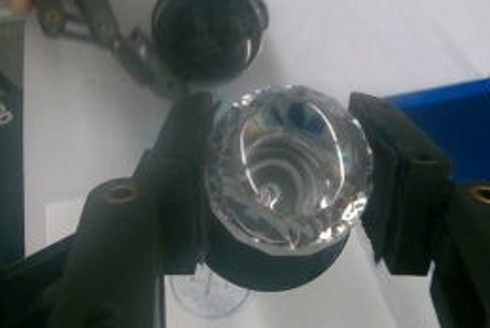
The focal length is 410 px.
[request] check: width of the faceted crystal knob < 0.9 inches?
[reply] no
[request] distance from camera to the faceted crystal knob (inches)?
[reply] 3.4 inches
